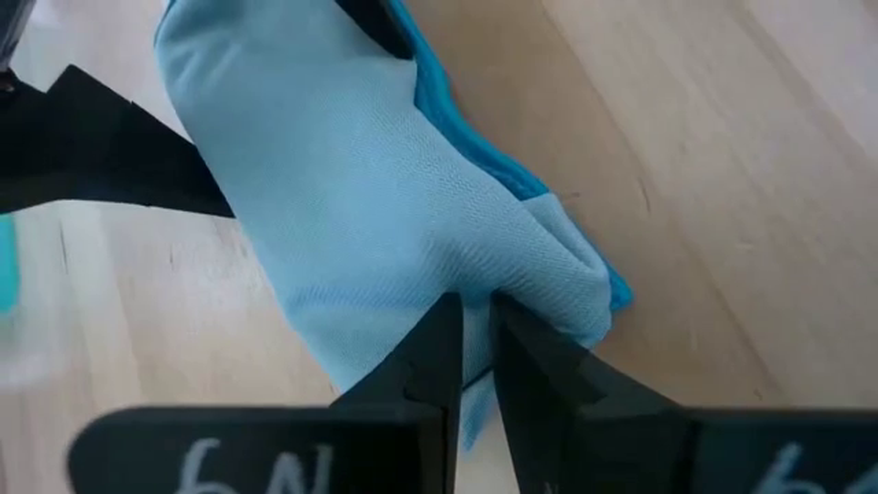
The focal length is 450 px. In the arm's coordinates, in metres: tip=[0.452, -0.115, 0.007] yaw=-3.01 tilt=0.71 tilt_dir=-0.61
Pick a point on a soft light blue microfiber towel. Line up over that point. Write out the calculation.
Soft light blue microfiber towel: pixel (394, 217)
Going straight down, the gripper lands at: (500, 321)
Offset right in the image ≈ -0.024 m
Offset up in the image ≈ 0.027 m
Image right, in the arm's axes = (cos(yaw), sin(yaw)) = (cos(-3.01), sin(-3.01)) = (-0.991, -0.131)
Image up, in the arm's axes = (-sin(yaw), cos(yaw)) = (0.131, -0.991)
Move = offset right · image right + offset up · image up = -0.024 · (-0.991, -0.131) + 0.027 · (0.131, -0.991) = (0.027, -0.024) m
Goal = tip + move = (0.452, -0.115) + (0.027, -0.024) = (0.479, -0.139) m
Length of the move = √(0.027² + (-0.024)²) = 0.036 m
Lined up before moving (within 0.02 m)? 0.036 ≥ 0.02, so no
